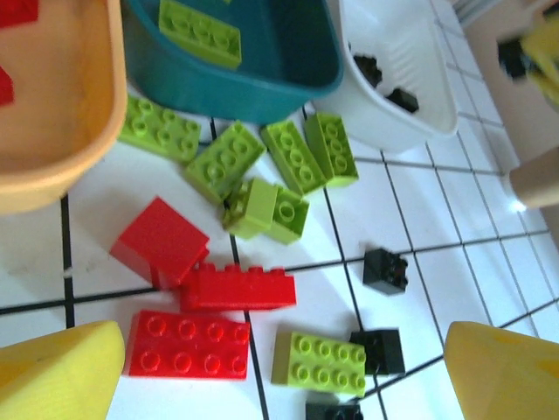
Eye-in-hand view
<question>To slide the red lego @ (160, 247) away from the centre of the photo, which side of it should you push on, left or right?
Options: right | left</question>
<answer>right</answer>
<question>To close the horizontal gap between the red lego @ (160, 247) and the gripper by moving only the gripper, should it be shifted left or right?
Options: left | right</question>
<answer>left</answer>
